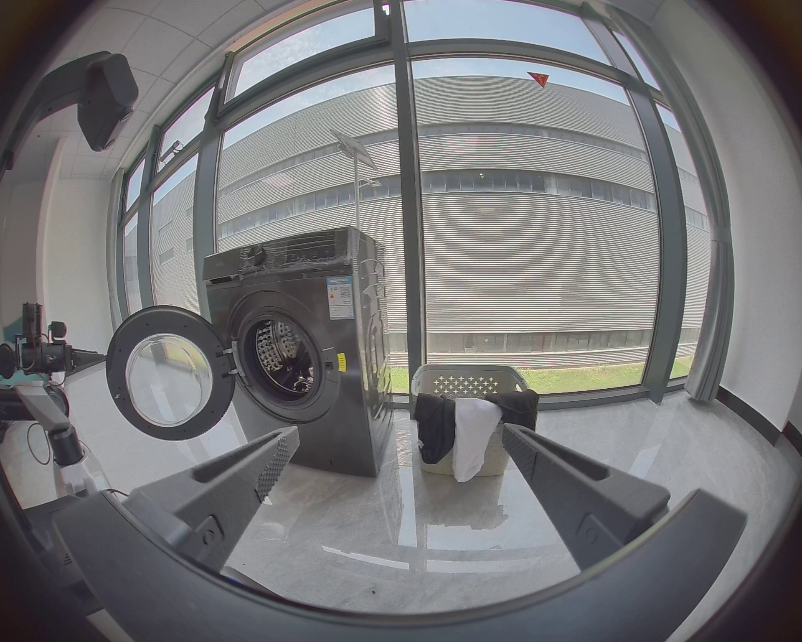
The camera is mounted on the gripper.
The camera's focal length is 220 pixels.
The estimated width of the black garment at pixel 432,415 is 10.9 centimetres.
Of the laundry basket and the black garment at pixel 432,415, the one farther from the camera is the laundry basket.
